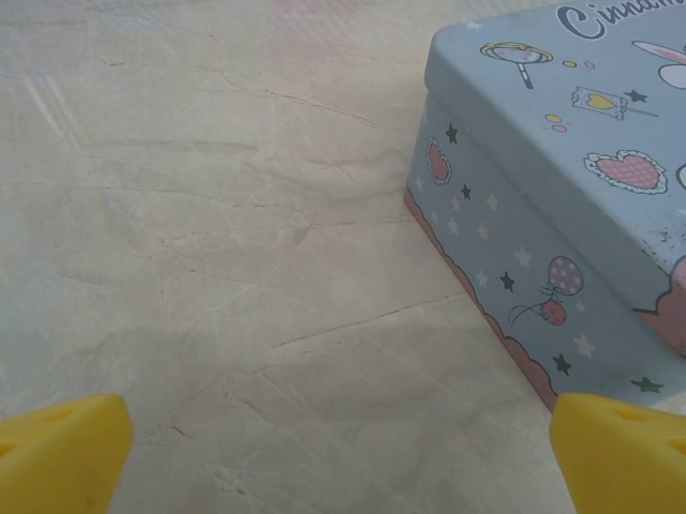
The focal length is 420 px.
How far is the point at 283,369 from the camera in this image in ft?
0.486

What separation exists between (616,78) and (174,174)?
181mm

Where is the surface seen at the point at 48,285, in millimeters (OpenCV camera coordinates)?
(-114, 11, 164)

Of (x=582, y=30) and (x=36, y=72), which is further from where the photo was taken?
(x=36, y=72)

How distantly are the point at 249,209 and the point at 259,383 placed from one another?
8.1 cm

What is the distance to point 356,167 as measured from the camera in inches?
8.27

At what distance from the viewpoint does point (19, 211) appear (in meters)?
0.186

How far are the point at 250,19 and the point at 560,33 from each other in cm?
22.8

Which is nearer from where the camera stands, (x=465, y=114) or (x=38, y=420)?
(x=38, y=420)

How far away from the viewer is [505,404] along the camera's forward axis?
143mm

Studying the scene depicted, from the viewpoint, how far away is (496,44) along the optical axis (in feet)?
0.444

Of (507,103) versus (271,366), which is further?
(271,366)

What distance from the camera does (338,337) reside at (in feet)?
0.511

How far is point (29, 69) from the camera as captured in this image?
0.826ft

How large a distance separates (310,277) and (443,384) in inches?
2.55

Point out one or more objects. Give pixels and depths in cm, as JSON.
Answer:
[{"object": "pale blue tin", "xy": [536, 203], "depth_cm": 11.6}]

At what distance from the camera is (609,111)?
0.116m

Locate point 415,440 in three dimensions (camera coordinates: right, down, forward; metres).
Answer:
(0.025, 0.059, 0.136)
